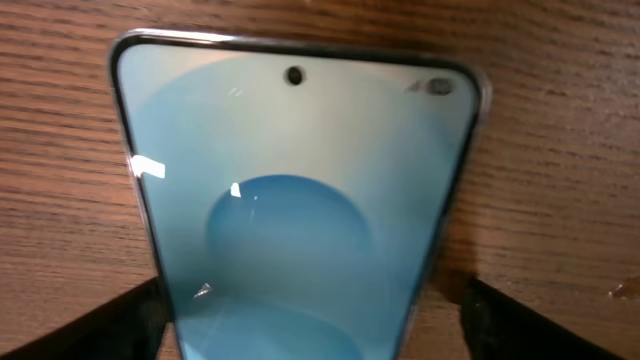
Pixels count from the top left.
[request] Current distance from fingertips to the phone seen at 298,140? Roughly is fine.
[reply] 5 centimeters
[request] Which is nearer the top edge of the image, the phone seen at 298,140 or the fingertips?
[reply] the phone seen at 298,140
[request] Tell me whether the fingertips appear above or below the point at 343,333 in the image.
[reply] above
